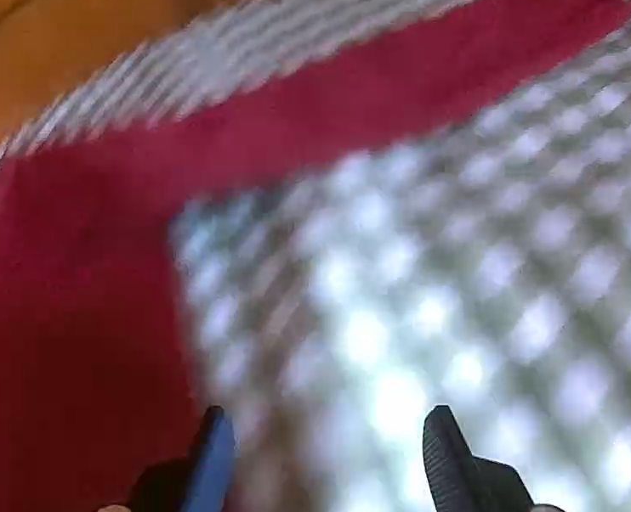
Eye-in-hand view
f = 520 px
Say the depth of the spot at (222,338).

Approximately 25.0cm.

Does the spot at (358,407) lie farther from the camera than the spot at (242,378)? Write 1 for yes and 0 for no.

0

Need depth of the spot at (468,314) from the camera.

Around 20.8cm.

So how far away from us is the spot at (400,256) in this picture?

Its depth is about 24.1cm.

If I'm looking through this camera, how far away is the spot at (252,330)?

Looks like 24.3cm.

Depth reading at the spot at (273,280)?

25.6cm.

